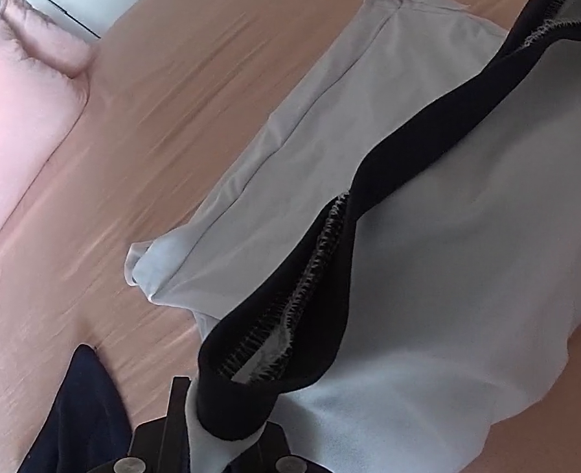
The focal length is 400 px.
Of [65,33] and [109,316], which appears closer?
[109,316]

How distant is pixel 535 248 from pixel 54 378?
45.2 cm

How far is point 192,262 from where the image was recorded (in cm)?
32.3

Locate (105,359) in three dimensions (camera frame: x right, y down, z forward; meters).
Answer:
(-0.169, 0.113, 0.329)

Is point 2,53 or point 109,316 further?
point 2,53

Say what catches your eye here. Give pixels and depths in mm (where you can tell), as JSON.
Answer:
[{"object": "round pink bed", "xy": [209, 55], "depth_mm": 490}, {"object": "pale blue T-shirt", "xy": [468, 255], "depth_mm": 203}, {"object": "dark navy collar", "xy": [339, 294]}]

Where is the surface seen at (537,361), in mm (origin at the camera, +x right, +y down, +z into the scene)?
(123, 54, 160)

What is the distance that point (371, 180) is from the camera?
0.790ft

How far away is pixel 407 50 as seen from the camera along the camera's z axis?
30.5 cm

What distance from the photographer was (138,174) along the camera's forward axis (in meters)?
0.44

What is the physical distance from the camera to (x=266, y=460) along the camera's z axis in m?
0.08

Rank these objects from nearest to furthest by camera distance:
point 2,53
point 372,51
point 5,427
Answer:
point 372,51
point 5,427
point 2,53

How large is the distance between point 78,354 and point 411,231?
324 mm

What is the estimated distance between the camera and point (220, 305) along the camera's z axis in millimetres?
282

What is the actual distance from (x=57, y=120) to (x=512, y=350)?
775 mm

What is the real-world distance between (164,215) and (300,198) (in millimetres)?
154

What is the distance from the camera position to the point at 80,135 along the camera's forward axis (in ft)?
2.10

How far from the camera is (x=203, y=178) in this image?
0.37m
